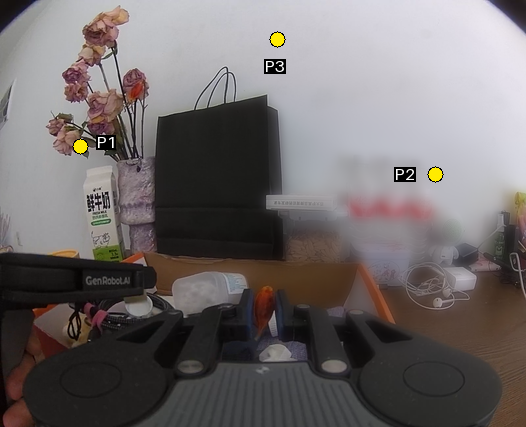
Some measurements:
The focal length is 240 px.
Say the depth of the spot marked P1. Roughly 42.3 centimeters
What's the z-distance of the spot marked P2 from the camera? Roughly 43.1 centimeters
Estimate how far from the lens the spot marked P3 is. Roughly 43.8 centimeters
